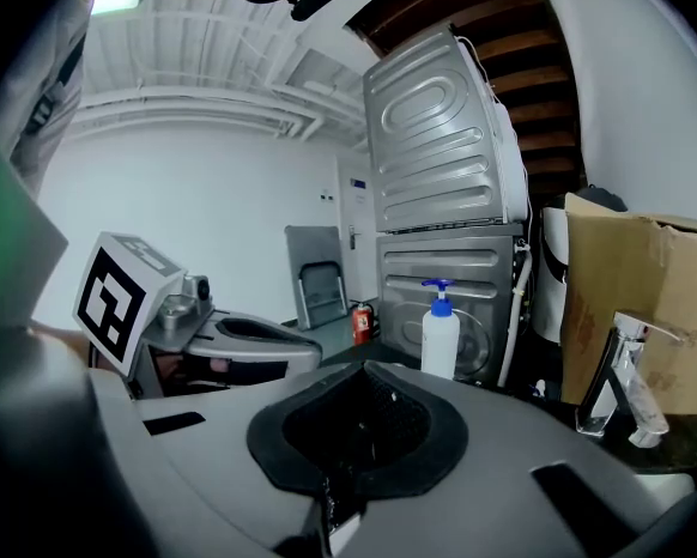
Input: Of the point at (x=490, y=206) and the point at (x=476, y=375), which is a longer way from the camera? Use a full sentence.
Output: Of the point at (x=490, y=206) and the point at (x=476, y=375), the one with the larger depth is the point at (x=476, y=375).
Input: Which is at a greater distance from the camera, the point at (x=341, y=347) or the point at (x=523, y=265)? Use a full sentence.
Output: Of the pair the point at (x=341, y=347) and the point at (x=523, y=265), the one farther out is the point at (x=341, y=347).
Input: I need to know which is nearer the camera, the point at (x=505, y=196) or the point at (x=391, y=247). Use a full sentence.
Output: The point at (x=505, y=196) and the point at (x=391, y=247) differ in depth, and the closer of them is the point at (x=505, y=196).
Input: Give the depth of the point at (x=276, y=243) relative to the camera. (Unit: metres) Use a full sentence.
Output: From the lens, the point at (x=276, y=243) is about 1.816 meters away.
